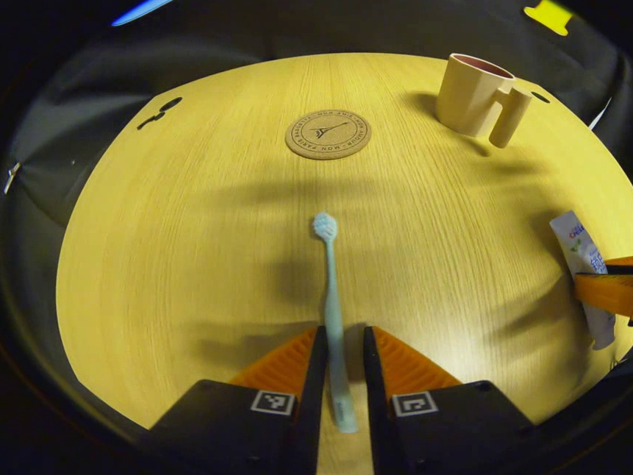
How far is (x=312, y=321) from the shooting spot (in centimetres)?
14.6

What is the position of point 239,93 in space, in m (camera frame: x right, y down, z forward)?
(-0.129, -0.250, 0.287)

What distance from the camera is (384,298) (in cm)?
14.7

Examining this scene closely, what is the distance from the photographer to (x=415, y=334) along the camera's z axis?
13.4 cm

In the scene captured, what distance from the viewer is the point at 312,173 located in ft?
0.649

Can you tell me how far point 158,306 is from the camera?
0.160 meters

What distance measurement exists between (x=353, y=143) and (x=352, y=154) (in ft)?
0.055

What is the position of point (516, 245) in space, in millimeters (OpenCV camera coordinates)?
(166, 8, 145)

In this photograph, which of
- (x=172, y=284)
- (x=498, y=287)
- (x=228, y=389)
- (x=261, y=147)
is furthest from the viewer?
(x=261, y=147)

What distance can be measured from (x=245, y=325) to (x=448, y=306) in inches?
5.58

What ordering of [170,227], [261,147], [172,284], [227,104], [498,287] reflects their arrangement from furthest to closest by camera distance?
[227,104], [261,147], [170,227], [172,284], [498,287]

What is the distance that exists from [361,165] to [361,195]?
37 millimetres

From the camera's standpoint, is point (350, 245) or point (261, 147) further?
point (261, 147)

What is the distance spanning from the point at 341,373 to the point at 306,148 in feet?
0.694

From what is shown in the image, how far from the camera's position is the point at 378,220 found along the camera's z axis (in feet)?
0.563

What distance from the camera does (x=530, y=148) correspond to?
0.602 ft

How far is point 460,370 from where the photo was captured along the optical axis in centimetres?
11.6

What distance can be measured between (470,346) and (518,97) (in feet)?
0.801

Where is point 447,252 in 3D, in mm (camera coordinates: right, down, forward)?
(95, 13, 153)

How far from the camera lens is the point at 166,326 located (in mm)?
153

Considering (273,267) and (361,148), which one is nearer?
(273,267)

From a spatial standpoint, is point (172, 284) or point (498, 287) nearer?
point (498, 287)
